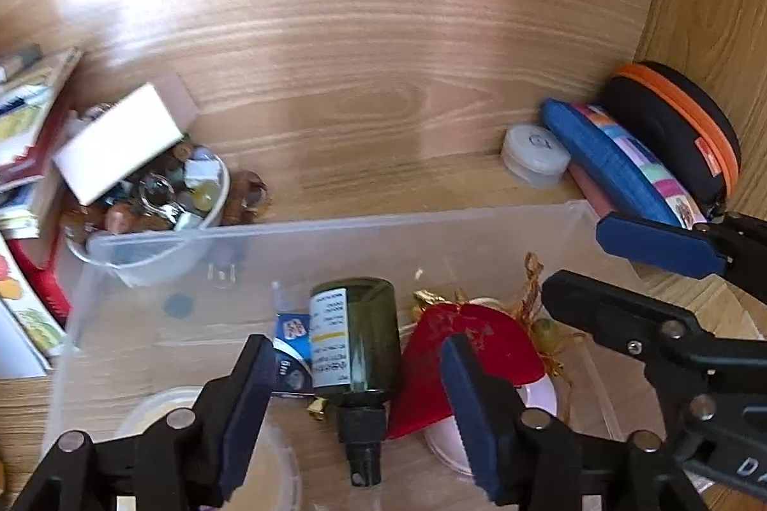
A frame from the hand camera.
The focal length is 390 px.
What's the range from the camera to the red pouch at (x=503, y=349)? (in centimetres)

14.9

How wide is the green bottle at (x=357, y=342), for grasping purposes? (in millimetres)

37

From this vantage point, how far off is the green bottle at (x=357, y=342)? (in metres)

0.162

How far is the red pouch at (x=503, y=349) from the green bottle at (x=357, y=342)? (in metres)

0.061

